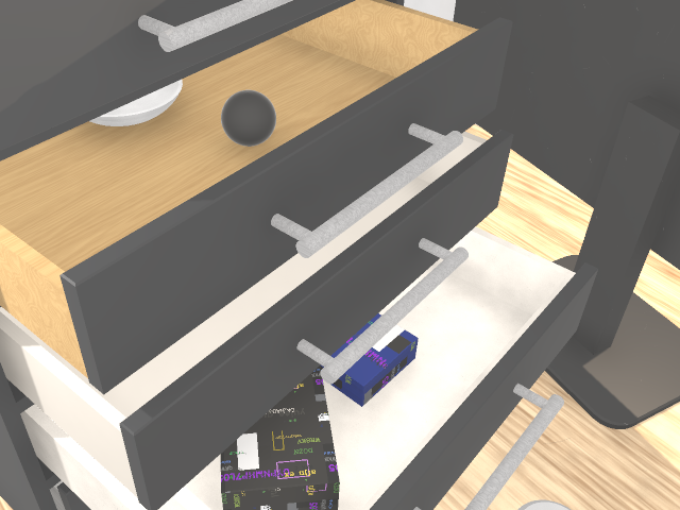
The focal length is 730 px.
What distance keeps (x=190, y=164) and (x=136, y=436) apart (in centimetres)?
22.7

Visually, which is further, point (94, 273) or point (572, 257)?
point (572, 257)

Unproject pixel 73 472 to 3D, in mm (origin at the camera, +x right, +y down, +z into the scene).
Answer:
(-184, 150, 496)

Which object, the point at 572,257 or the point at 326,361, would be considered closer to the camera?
the point at 326,361

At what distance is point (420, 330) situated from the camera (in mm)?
663

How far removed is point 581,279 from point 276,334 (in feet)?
0.970

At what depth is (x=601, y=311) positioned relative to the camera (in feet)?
2.461

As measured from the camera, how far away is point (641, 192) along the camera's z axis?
2.170 ft

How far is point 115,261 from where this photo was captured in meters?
0.332

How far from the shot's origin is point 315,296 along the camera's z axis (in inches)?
18.04

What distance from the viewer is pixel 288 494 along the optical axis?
47.1 cm

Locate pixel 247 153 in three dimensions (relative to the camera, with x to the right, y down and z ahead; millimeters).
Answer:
(-70, -76, 544)

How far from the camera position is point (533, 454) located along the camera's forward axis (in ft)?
2.274

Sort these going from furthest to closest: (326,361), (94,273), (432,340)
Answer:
1. (432,340)
2. (326,361)
3. (94,273)

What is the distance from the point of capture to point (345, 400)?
0.599 m

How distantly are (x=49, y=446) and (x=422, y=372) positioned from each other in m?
0.302

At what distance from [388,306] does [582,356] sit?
237 mm
